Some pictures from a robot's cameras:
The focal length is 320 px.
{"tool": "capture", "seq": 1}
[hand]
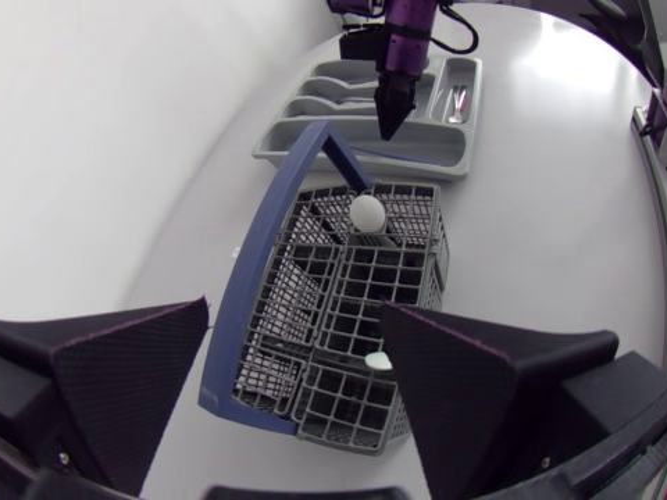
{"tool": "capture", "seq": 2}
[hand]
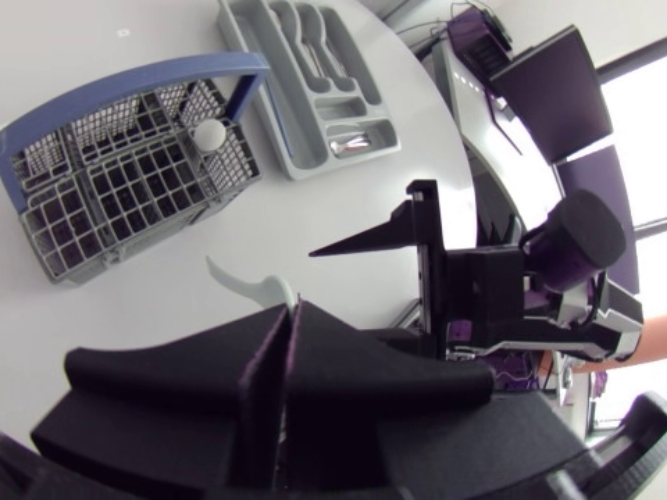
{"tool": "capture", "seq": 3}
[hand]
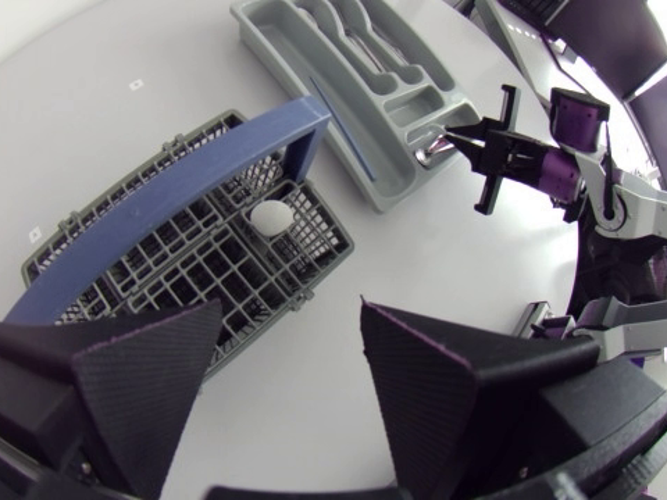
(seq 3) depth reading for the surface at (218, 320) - 10.2 cm
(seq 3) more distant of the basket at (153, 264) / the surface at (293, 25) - the surface at (293, 25)
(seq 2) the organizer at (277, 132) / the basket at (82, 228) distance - 28.8 cm
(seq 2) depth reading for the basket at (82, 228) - 18.9 cm
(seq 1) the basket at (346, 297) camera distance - 23.9 cm
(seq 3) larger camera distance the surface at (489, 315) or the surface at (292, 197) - the surface at (489, 315)
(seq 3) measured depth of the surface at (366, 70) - 41.3 cm
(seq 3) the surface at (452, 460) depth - 4.8 cm
